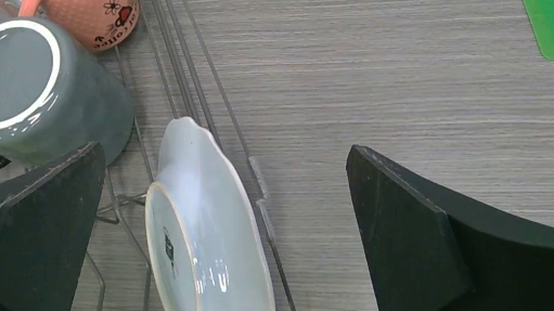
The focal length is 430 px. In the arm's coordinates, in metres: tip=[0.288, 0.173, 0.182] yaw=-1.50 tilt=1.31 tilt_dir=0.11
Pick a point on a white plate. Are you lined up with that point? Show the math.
White plate: at (208, 258)
Where the gripper would land if lowered vertically: (236, 180)
Offset right in the image ≈ -0.015 m
Offset up in the image ≈ -0.029 m
Image right, in the arm's axes = (cos(yaw), sin(yaw)) = (cos(-1.50), sin(-1.50)) = (0.071, -0.997)
Image up, in the arm's axes = (-sin(yaw), cos(yaw)) = (0.997, 0.071)
Move = offset right * image right + offset up * image up = -0.015 * (0.071, -0.997) + (-0.029) * (0.997, 0.071) = (-0.030, 0.013) m
New position = tip + move = (0.288, 0.173) + (-0.030, 0.013) = (0.258, 0.186) m
Length of the move = sqrt((-0.030)^2 + 0.013^2) = 0.033 m
Lined up (within 0.02 m)? 0.033 >= 0.02, so no
